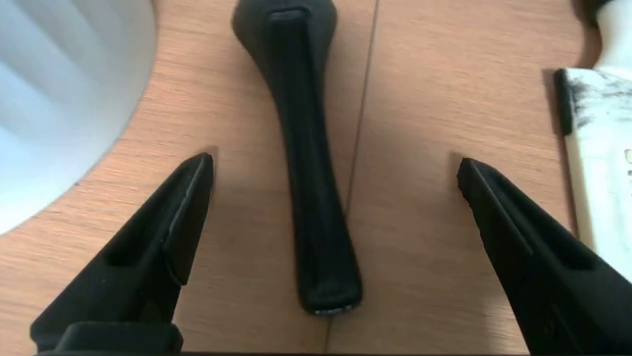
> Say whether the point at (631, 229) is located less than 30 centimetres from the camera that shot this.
yep
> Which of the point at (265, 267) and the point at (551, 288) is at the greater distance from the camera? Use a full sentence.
Of the point at (265, 267) and the point at (551, 288), the one farther from the camera is the point at (265, 267).
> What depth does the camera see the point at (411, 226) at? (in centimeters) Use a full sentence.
In this image, the depth of the point at (411, 226) is roughly 14.0 centimetres.
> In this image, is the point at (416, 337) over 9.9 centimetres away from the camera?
yep
